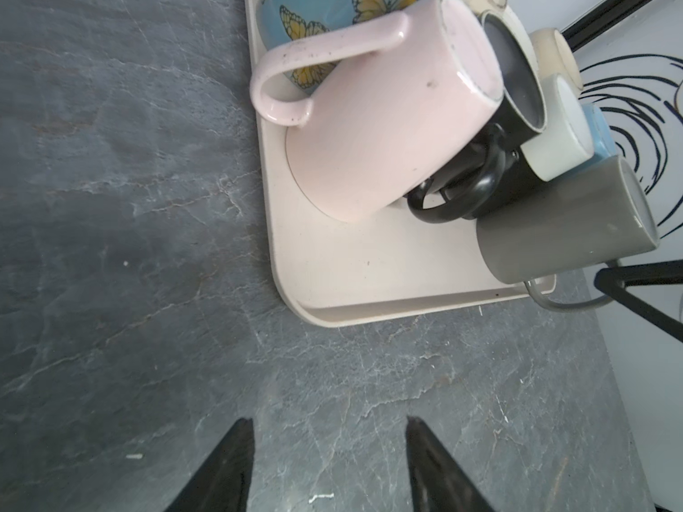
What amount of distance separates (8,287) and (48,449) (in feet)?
0.18

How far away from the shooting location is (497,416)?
263mm

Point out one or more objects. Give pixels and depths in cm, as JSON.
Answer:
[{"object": "pink mug", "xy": [388, 110], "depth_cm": 13.9}]

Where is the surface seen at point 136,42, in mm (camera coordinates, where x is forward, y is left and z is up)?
(153, 106, 103)

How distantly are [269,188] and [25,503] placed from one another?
146 mm

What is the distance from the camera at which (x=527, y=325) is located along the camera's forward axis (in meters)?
0.34

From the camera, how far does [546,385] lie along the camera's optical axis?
13.07 inches

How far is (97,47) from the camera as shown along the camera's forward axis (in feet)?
0.46

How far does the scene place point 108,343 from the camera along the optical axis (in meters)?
0.12

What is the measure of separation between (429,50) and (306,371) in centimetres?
15.3

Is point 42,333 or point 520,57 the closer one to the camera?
point 42,333

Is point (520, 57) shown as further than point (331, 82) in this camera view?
Yes

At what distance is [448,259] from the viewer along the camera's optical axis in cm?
27.2

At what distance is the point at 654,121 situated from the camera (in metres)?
0.49

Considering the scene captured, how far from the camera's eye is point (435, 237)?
268 mm

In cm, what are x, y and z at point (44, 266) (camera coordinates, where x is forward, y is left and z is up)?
(11.1, 11.3, -0.4)

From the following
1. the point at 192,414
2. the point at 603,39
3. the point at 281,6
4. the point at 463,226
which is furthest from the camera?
the point at 603,39

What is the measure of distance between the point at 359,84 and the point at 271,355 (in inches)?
5.20
